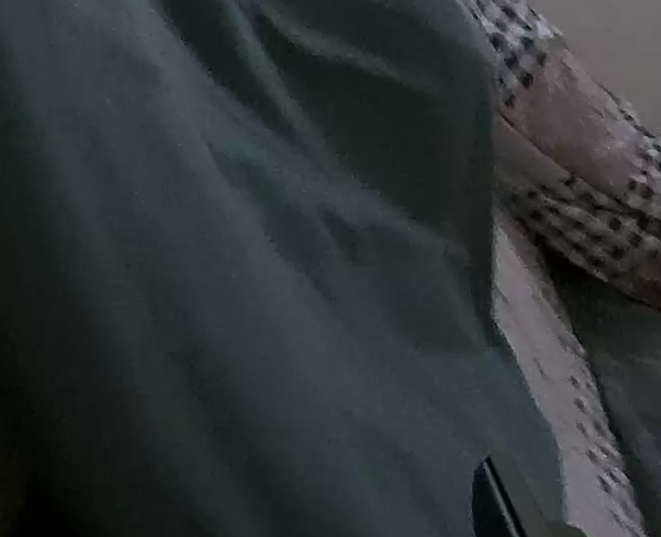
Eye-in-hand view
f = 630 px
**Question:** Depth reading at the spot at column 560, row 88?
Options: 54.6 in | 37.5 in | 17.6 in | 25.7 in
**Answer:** 37.5 in

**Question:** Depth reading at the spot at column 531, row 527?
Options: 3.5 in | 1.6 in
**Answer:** 3.5 in

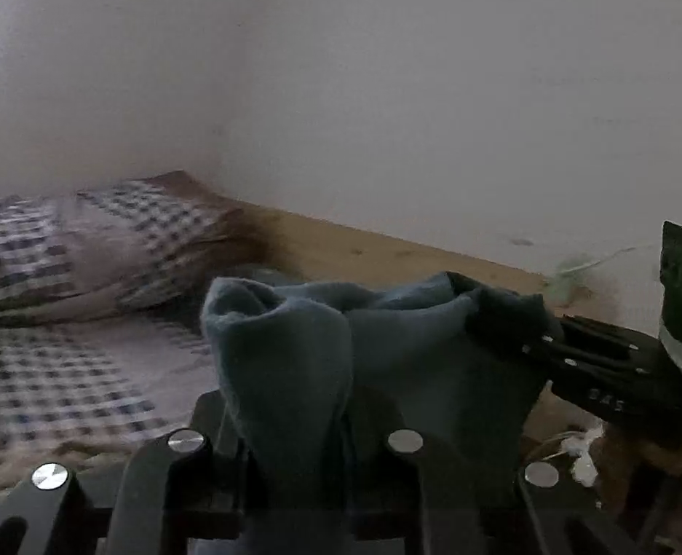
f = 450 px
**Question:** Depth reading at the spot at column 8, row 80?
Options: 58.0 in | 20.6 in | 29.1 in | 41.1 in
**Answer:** 41.1 in

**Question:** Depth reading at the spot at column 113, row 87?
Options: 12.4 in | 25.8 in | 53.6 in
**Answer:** 53.6 in

